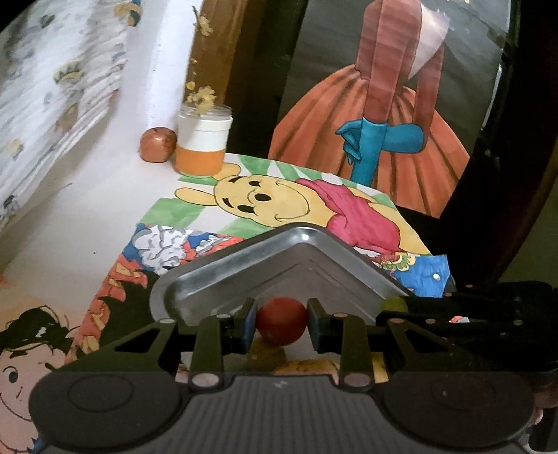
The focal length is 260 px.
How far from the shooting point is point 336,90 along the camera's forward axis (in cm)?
56.0

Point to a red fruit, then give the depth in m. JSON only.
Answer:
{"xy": [281, 320], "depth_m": 0.146}

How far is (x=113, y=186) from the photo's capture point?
0.299 meters

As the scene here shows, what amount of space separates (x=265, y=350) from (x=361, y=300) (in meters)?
0.111

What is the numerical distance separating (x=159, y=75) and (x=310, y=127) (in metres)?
0.399

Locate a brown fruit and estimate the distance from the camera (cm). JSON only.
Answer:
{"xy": [158, 144], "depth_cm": 36.2}

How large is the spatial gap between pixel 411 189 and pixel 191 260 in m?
0.699

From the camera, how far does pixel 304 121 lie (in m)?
0.615

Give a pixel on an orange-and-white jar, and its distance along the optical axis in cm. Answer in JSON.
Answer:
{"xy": [203, 143], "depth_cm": 34.2}

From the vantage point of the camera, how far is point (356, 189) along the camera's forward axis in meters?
0.465

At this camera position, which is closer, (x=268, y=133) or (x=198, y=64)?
(x=198, y=64)

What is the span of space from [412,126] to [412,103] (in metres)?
0.068

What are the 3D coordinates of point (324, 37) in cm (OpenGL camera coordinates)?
(10.6, 49.8, -47.9)

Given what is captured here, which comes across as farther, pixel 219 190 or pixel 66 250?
pixel 219 190

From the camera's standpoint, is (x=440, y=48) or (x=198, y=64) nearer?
(x=198, y=64)

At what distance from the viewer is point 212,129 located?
1.091 feet

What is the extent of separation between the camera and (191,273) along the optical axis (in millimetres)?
204

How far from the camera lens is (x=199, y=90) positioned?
0.836 ft

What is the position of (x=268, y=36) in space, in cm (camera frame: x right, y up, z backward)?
(-3.1, 50.3, -48.5)

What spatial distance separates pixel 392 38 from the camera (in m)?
0.457
